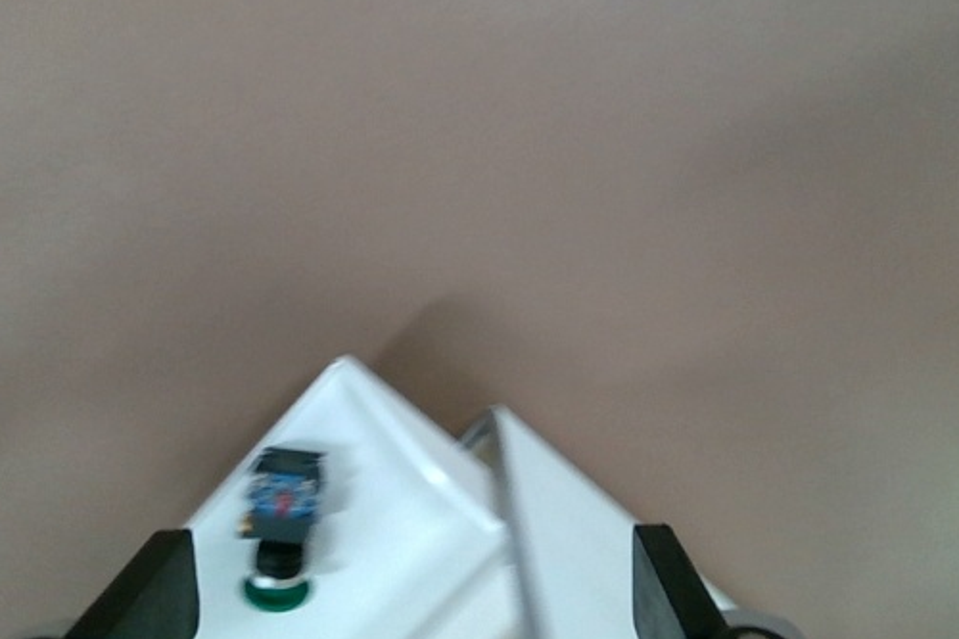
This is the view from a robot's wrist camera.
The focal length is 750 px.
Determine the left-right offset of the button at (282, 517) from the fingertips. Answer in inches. Left: 3.1 in.
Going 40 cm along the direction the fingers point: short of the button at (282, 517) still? No.
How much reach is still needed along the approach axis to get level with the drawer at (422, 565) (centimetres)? About 24.1 cm.
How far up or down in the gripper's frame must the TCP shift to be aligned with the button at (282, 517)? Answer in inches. Down: 3.5 in.
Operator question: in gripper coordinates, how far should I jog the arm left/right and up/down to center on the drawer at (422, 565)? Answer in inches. Left: 0.4 in / down: 5.4 in.
